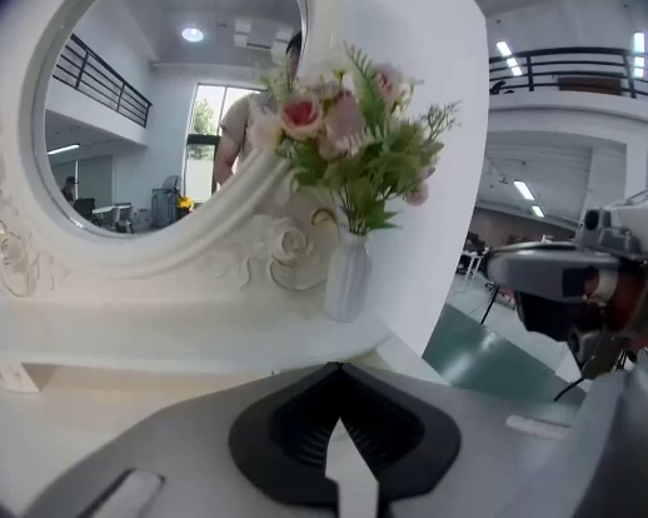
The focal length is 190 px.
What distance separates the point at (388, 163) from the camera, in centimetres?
That's 16.5 cm.

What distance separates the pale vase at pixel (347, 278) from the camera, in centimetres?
That's 24.1 cm.

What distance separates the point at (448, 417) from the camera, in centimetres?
That's 4.0 cm.

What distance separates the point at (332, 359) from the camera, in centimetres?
That's 19.7 cm.

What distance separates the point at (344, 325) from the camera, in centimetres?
That's 25.3 cm.

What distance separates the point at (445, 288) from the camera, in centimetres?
That's 63.1 cm.

